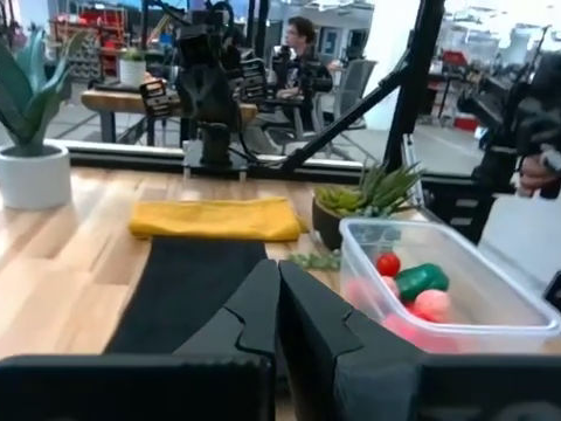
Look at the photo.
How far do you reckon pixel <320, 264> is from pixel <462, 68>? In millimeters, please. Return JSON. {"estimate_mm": 4919}
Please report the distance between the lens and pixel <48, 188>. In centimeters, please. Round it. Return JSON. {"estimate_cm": 51}
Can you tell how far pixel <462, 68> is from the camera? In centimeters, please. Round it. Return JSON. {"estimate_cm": 459}
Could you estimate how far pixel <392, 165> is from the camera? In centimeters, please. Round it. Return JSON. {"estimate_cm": 79}
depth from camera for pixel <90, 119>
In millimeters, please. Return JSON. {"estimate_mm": 3569}
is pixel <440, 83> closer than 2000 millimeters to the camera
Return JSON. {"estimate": false}
